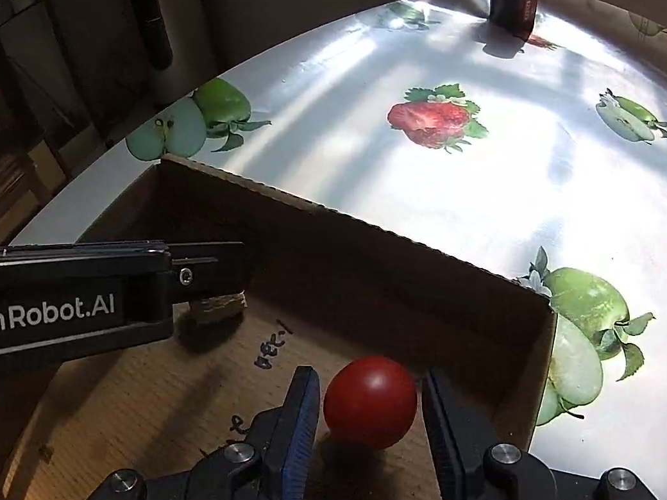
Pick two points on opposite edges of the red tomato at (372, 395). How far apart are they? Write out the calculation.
Real size ≈ 3.1 cm
Endpoints: (357, 445), (384, 357)
Size in pixels = √((384 − 357)² + (445 − 357)²) = 92 px
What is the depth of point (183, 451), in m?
0.134
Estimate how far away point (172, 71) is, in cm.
144.6
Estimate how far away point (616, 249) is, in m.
0.193
